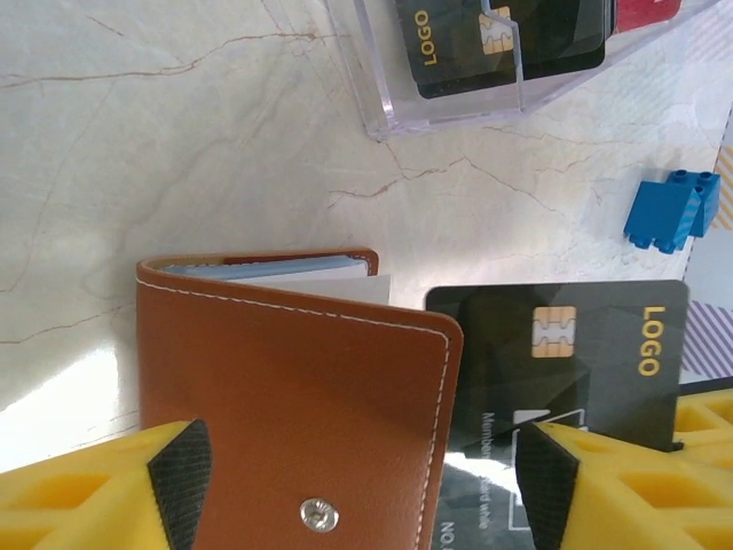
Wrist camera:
Does the extended centerline of the gripper come within 20mm of the black credit card near (x=584, y=355)?
No.
how far forward must the claw go to be level with the black credit card near (x=584, y=355)
9mm.
How far left or right should I steer the arm to line up with the wallet near (x=322, y=395)?
8mm to the left.
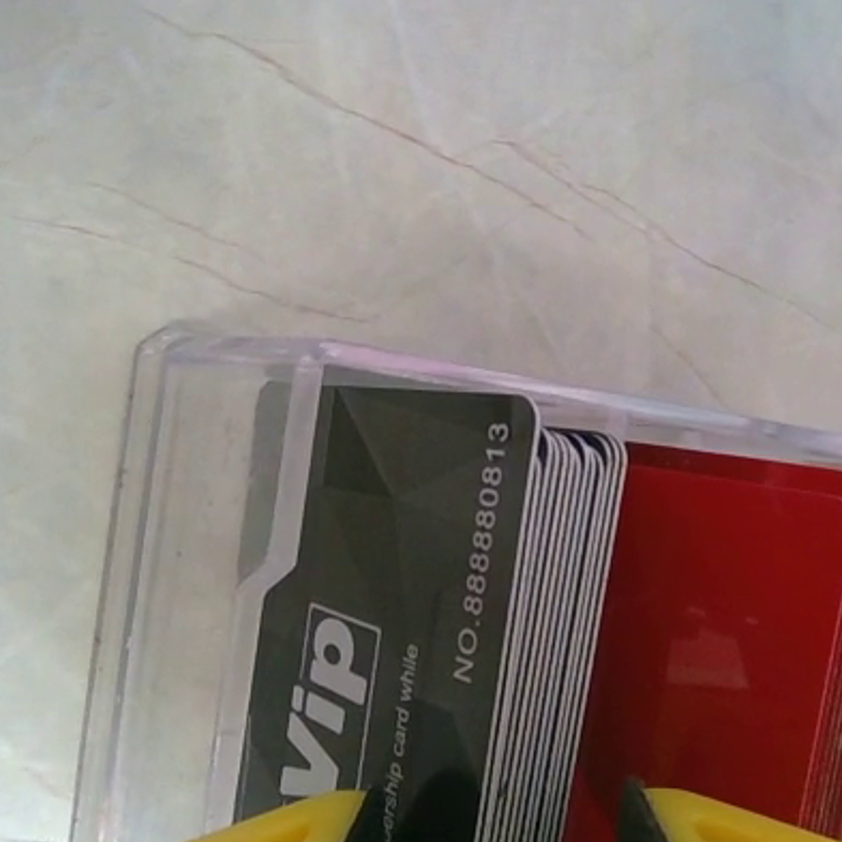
how far forward must the claw go to be level with the black card near (x=386, y=620)
13mm.
How far left or right should I steer the arm to line up with the black card near (x=386, y=620)?
13mm to the left.
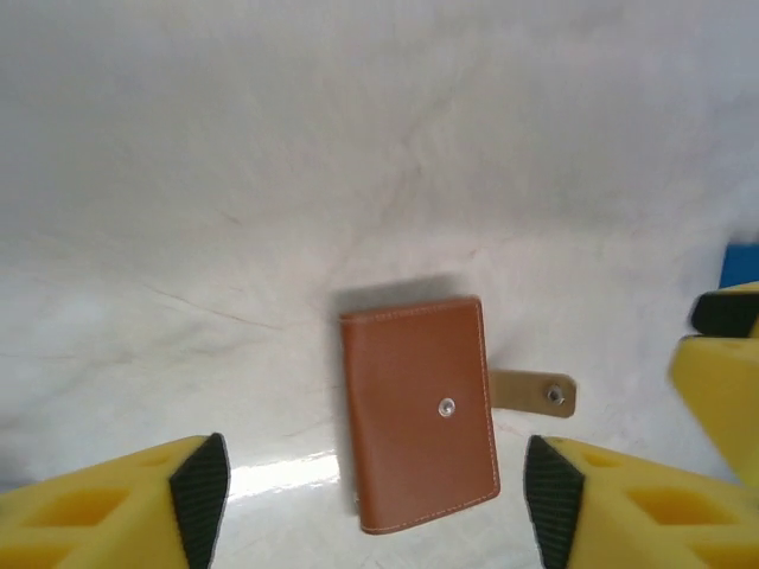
how far forward must the claw go to be level with the reddish-brown leather card holder near (x=425, y=462)
95mm.
How far left or right should I steer the arm to line up with the blue block near (x=741, y=257)?
285mm to the right.
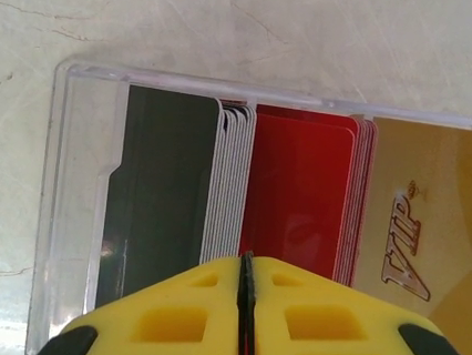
how far forward must the claw go to be level with the red card near (x=301, y=159)
35mm.
How far left or right should I steer the arm to line up with the red card near (x=301, y=159)?
16mm to the right.
